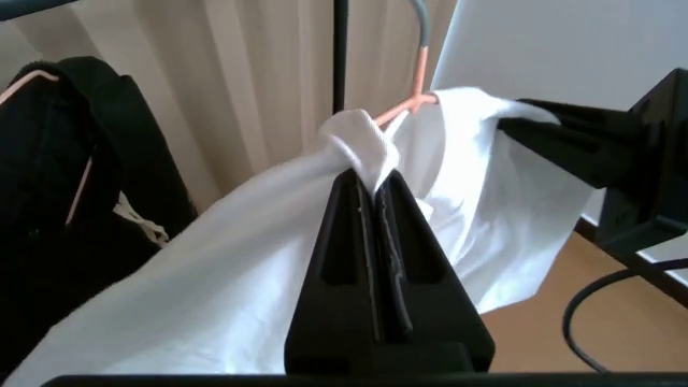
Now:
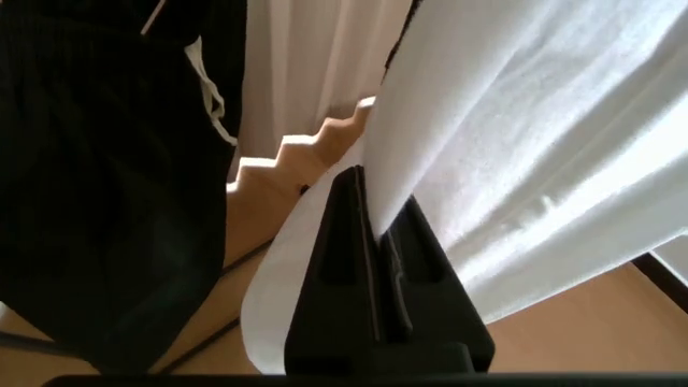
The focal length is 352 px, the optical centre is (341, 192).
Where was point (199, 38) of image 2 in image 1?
[121, 194]
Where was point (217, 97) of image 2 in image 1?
[156, 228]
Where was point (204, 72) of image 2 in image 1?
[138, 216]
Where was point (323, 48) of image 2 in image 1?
[295, 128]
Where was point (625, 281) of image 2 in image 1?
[644, 312]
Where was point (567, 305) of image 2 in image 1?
[583, 346]
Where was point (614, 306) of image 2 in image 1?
[636, 342]
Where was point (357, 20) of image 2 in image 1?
[322, 99]
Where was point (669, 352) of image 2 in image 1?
out of view
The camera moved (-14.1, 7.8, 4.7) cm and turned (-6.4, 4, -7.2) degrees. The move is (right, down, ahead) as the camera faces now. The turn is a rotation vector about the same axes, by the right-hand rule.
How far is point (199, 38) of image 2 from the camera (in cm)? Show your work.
Same point in image 1: (121, 194)
Lens distortion: small
Without the rotation = (121, 194) rotated by (6.4, -4, 7.2) degrees = (87, 123)
Disparity in x = 87 - 199 = -112 px
Pixels from centre = 87 - 341 = -254 px
Depth = (focal length * move right - pixels from centre * move ahead) / disparity = (352 * (-14.1) - (-254) * 4.7) / (-112) = (-4963.2 - (-1193.8)) / (-112) = -3769.4 / (-112) = 33.7 cm
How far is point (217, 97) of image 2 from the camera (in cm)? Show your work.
Same point in image 1: (156, 228)
Lens distortion: small
Without the rotation = (156, 228) rotated by (6.4, -4, 7.2) degrees = (123, 163)
Disparity in x = 123 - 217 = -94 px
Pixels from centre = 123 - 341 = -218 px
Depth = (focal length * move right - pixels from centre * move ahead) / disparity = (352 * (-14.1) - (-218) * 4.7) / (-94) = (-4963.2 - (-1024.6)) / (-94) = -3938.6 / (-94) = 41.9 cm
